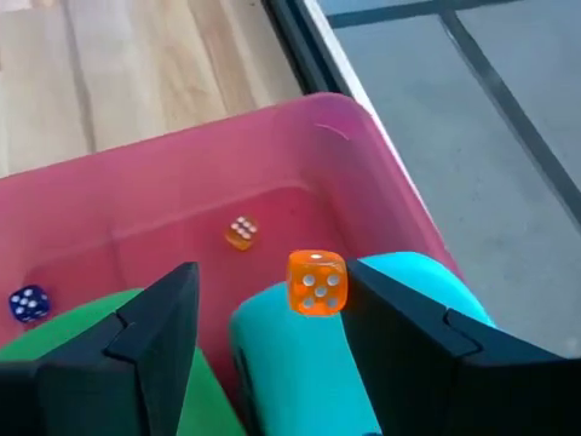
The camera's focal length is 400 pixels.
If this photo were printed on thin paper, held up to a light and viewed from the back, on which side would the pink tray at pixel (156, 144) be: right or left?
Right.

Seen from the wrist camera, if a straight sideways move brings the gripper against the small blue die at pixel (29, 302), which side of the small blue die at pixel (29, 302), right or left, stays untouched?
Left.

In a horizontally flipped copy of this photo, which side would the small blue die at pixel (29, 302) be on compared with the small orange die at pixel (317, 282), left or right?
Right.

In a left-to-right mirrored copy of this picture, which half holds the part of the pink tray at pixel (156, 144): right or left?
Right.

